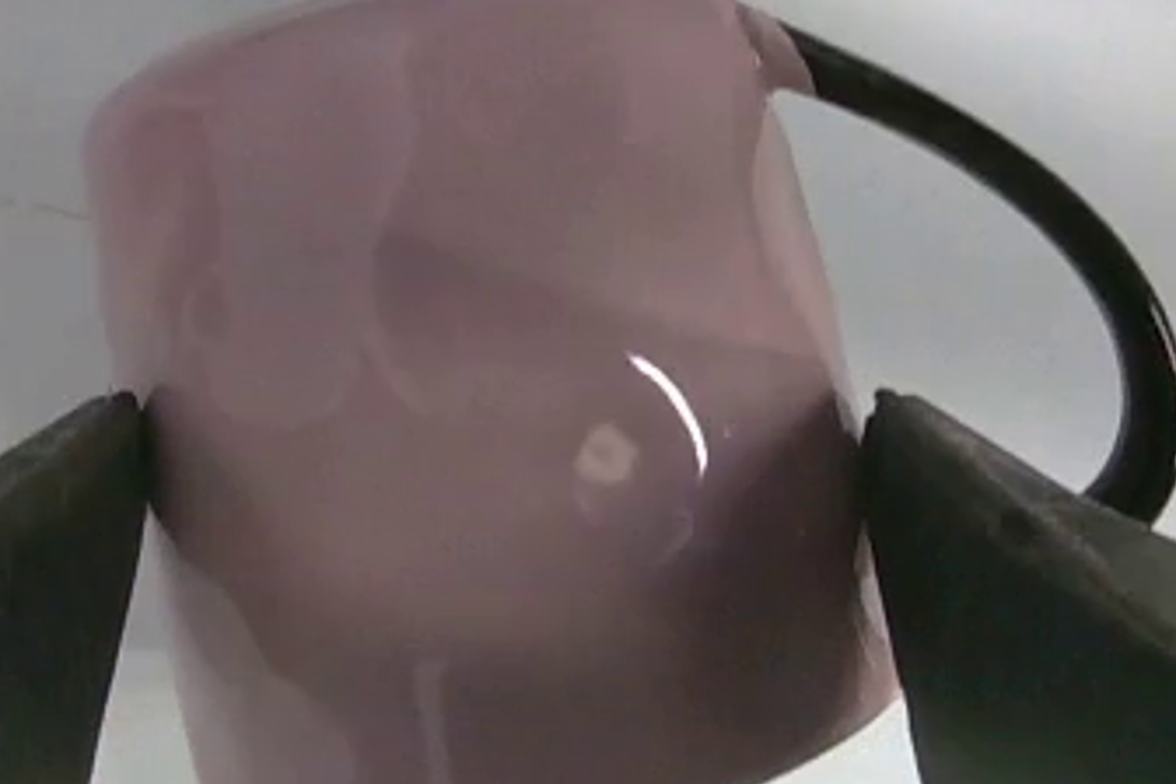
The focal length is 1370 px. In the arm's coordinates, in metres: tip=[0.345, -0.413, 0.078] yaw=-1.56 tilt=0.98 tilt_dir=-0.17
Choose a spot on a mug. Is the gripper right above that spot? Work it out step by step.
Mug: at (467, 292)
Spot straight below the gripper: (505, 428)
Error right in the picture ≈ -0.008 m
Error up in the picture ≈ 0.014 m
Picture right, in the arm's axes = (cos(yaw), sin(yaw)) = (cos(-1.56), sin(-1.56)) = (0.011, -1.000)
Picture up, in the arm's axes = (-sin(yaw), cos(yaw)) = (1.000, 0.011)
Move = error right · picture right + error up · picture up = -0.008 · (0.011, -1.000) + 0.014 · (1.000, 0.011) = (0.014, 0.008) m
New position = tip + move = (0.345, -0.413) + (0.014, 0.008) = (0.359, -0.405) m
Distance to move = √(0.014² + 0.008²) = 0.016 m
Lined up (within 0.02 m)? 0.016 < 0.02, so yes
